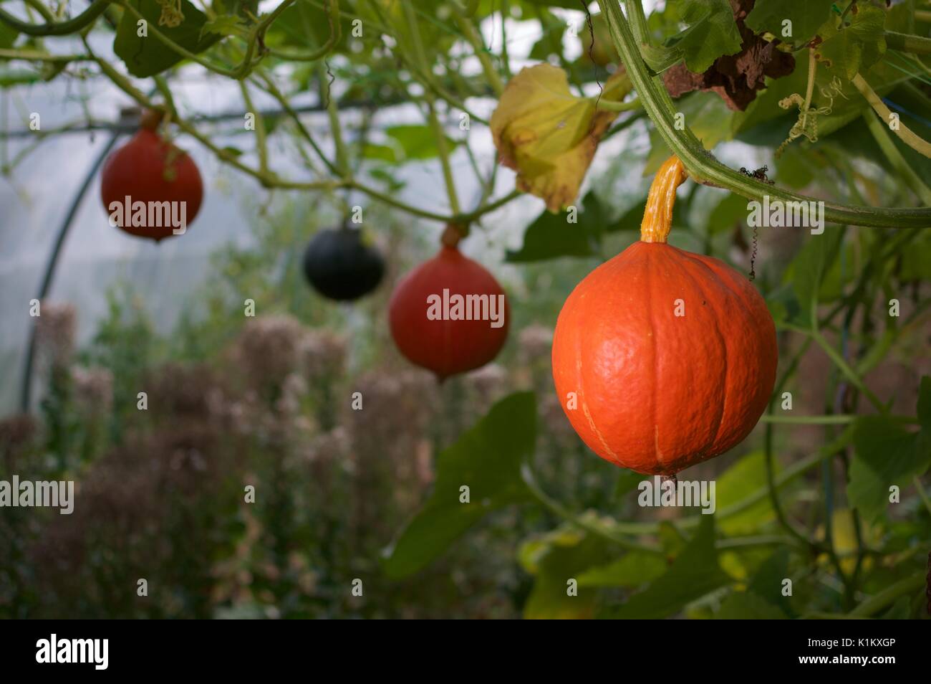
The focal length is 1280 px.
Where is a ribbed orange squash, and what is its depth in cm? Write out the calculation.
Position in the image: (662, 350)
Edges: (659, 473), (667, 160)
Apparent size = √((667 − 659)² + (473 − 160)²) = 313 px
Real size ≈ 19.3 cm
Depth = focal length × real size / apparent size = 1280 × 19.3 / 313 = 78.9 cm
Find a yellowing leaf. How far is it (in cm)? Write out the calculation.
Position in the image: (550, 131)
Edges: (537, 195), (563, 72)
Apparent size = √((563 − 537)² + (195 − 72)²) = 126 px
Real size ≈ 10.0 cm
Depth = focal length × real size / apparent size = 1280 × 10.0 / 126 = 101.6 cm
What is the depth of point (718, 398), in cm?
79.6
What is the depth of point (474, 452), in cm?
138.1
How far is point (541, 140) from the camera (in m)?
1.03
